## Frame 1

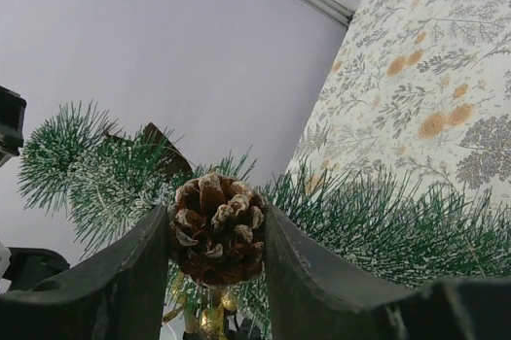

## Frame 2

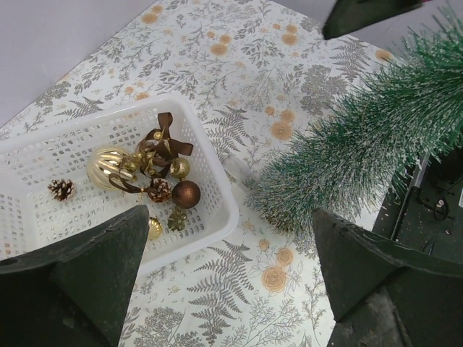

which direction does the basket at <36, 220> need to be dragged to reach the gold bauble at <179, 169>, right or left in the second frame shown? right
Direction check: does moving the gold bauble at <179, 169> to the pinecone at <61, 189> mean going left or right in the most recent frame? left
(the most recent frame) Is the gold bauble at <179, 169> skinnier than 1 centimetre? no
